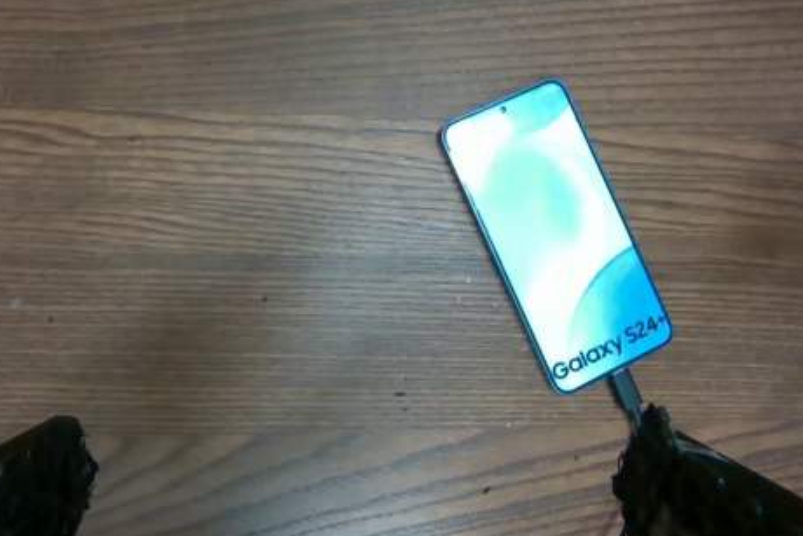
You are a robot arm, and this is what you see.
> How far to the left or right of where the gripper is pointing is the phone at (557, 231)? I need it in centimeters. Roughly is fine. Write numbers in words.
right ten centimetres
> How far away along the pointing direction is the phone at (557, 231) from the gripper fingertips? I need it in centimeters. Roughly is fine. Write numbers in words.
twenty-one centimetres
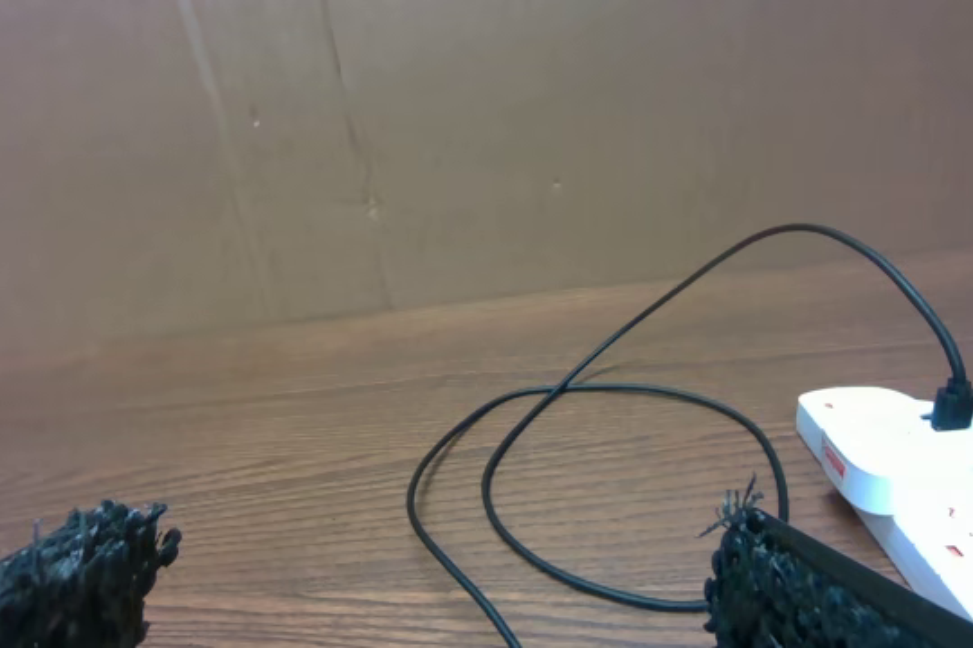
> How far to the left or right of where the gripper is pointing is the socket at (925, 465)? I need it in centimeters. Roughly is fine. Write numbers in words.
right twenty-one centimetres
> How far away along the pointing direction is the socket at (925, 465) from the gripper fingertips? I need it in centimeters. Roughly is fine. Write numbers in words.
fourteen centimetres
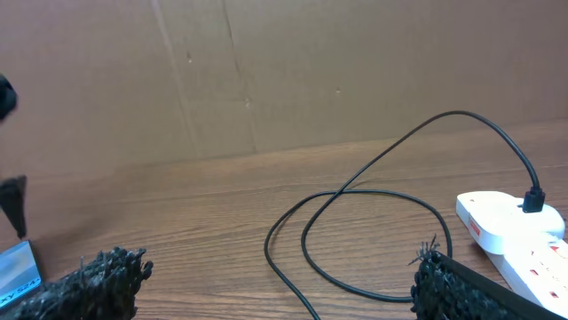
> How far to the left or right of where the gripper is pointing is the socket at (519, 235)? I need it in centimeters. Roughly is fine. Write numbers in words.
right twenty-one centimetres
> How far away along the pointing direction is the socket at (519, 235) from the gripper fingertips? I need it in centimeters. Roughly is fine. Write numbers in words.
fourteen centimetres
